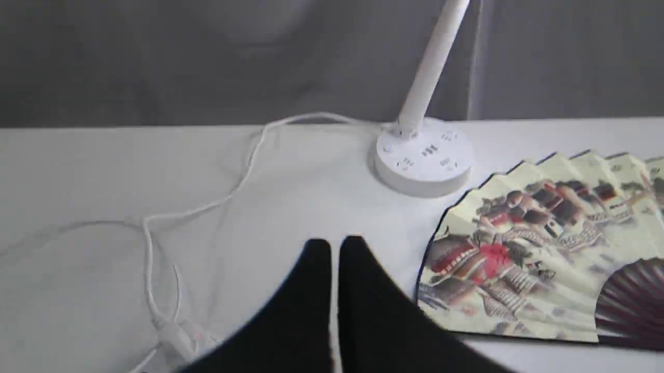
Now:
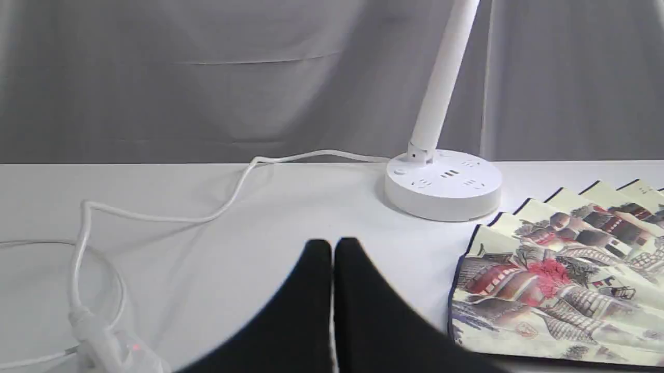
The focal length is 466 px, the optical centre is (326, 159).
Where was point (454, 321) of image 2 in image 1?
[419, 302]
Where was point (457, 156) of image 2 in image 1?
[438, 127]
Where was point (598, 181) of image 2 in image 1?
[555, 153]
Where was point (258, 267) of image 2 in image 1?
[274, 247]
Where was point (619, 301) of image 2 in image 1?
[541, 282]
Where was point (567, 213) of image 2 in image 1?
[522, 189]
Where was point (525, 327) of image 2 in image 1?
[468, 306]
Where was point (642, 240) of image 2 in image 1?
[574, 221]
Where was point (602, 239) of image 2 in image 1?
[543, 219]
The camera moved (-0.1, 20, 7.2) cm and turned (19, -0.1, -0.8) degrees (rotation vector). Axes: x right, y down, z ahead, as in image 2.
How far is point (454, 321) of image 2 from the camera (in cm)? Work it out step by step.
In image 1: (419, 302)
Lens distortion: small
With the camera's turn undone = (419, 302) rotated by (-19, 0.1, 0.8) degrees = (433, 500)
Shift in y = 500 - 321 = 179 px
Pixels from centre = 500 - 159 = 341 px
Depth = (focal length · move down - pixels from centre · move ahead) / shift = (466 · 20 - 341 · 7.2) / 179 = (9320 - 2455.2) / 179 = 6864.8 / 179 = 38.4 cm
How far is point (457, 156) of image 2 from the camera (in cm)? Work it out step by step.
In image 1: (438, 127)
Lens distortion: small
With the camera's turn undone = (438, 127) rotated by (-19, 0.1, 0.8) degrees = (442, 286)
Shift in y = 286 - 156 = 130 px
Pixels from centre = 286 - 159 = 127 px
Depth = (focal length · move down - pixels from centre · move ahead) / shift = (466 · 20 - 127 · 7.2) / 130 = (9320 - 914.4) / 130 = 8405.6 / 130 = 64.7 cm
